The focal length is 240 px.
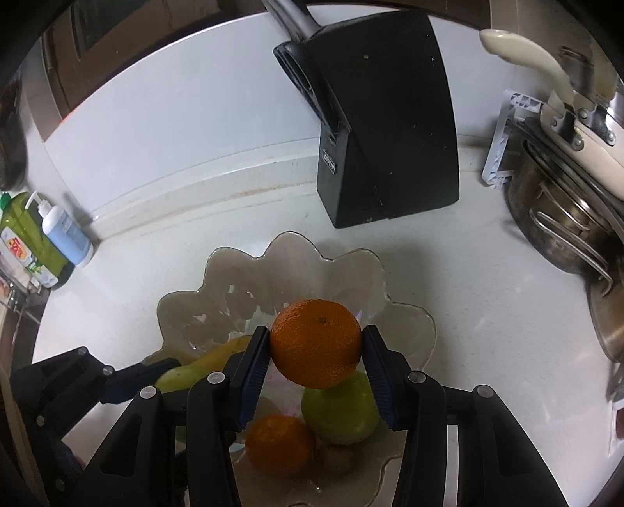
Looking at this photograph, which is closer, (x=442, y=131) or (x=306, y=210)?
(x=442, y=131)

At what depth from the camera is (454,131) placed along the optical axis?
17.8cm

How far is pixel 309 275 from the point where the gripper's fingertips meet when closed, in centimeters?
6.4

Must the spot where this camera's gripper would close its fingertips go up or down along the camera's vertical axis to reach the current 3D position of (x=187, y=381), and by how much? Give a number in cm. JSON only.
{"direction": "down", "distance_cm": 2.4}

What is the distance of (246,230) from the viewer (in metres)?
0.28

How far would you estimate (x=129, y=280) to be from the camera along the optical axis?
261mm

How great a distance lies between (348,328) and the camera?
0.355ft

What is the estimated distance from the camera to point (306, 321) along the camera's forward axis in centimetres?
10.8

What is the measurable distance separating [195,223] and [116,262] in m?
0.16

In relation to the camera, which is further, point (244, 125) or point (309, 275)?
point (244, 125)

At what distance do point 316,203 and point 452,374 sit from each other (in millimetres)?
244

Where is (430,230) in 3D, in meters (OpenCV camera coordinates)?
(0.133, -0.043, 0.253)

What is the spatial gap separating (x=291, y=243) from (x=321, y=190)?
133mm

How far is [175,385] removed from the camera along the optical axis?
0.333ft

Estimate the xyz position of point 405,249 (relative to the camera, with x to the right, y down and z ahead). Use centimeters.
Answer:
(9.5, -2.0, 24.1)

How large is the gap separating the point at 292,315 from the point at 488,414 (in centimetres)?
9.4

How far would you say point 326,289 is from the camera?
18.3cm

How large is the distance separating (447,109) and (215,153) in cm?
28.4

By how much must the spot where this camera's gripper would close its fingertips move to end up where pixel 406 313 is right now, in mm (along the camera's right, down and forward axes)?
(56, -8, 12)

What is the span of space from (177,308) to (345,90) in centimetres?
20.8

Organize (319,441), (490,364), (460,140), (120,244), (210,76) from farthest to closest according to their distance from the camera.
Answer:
(120,244) > (460,140) > (210,76) > (490,364) > (319,441)

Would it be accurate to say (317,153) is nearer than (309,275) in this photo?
No

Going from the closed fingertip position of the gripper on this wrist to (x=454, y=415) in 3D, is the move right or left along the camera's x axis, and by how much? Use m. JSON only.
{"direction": "right", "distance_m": 0.046}

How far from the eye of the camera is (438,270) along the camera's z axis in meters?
0.22

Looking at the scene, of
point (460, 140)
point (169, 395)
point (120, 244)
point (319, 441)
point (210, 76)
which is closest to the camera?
point (169, 395)

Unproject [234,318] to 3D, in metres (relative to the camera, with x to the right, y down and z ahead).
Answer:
(-0.067, 0.041, 0.187)

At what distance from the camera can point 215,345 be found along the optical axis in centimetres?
17.5
